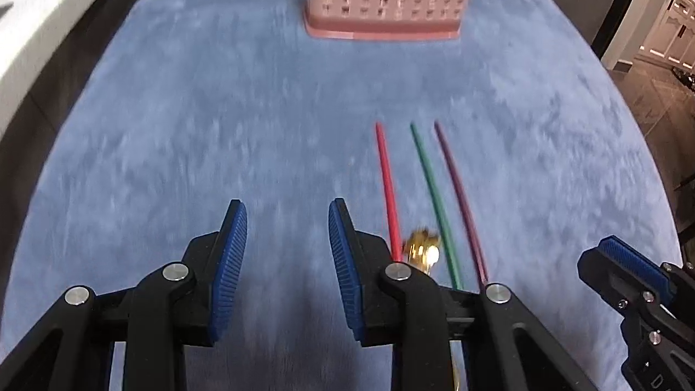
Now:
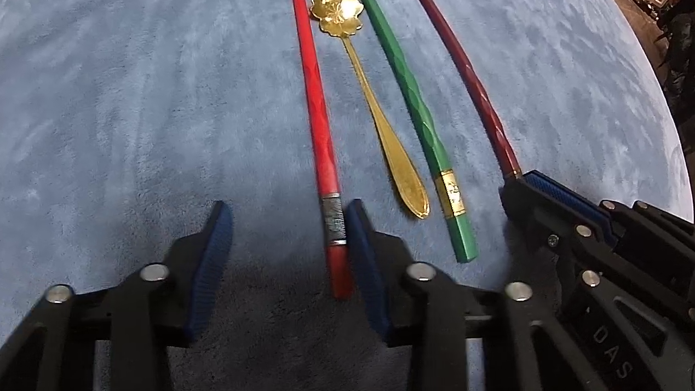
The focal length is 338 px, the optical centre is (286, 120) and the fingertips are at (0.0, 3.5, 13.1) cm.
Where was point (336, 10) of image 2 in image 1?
[423, 254]
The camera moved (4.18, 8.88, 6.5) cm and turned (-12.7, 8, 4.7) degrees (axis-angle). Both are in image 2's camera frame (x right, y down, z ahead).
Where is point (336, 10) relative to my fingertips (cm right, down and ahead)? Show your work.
Match in image 1: (423, 254)
Lens distortion: too large to triangulate
Depth: about 15.8 cm
Right of the camera: about 2.5 cm
Down from the camera: about -5.4 cm
Offset = (right, down, depth) - fingertips = (2.5, -5.4, 15.8) - (0.0, 3.5, 13.1) = (2.5, -8.9, 2.7) cm
Is that point where the fingertips would close? no
